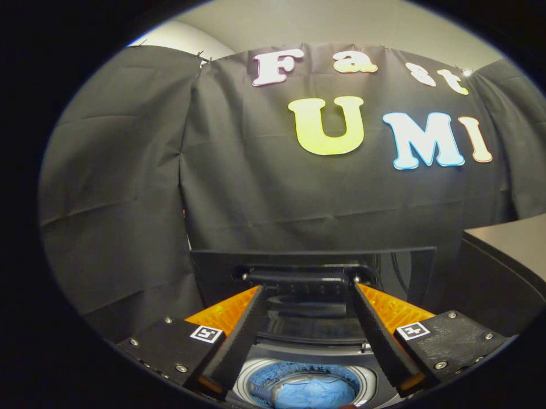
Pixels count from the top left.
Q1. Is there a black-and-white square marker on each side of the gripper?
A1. Yes, each side of the gripper carries a small black-and-white square marker.

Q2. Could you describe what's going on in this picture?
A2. A fisheye view looks past two gripper fingers toward a dark appliance with a round opening that holds something blue. Behind it hangs a black cloth backdrop decorated with colourful cut-out letters.

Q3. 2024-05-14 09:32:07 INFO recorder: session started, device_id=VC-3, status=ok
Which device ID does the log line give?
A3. VC-3

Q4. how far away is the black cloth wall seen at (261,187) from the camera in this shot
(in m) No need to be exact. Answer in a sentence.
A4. In camera coordinates, the black cloth wall seen at (261,187) has a depth of 0.75 metres.

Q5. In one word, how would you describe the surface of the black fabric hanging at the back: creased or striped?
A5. Creased

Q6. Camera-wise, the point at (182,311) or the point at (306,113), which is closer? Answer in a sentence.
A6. For the point at (182,311) versus the point at (306,113), closer to the camera is the point at (182,311).

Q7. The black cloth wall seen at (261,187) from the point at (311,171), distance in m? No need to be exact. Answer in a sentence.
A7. The distance from the black cloth wall seen at (261,187) to the point at (311,171) is 0.21 metres.

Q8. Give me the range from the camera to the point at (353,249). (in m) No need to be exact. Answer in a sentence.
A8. From the lens, the point at (353,249) is about 0.70 metres away.

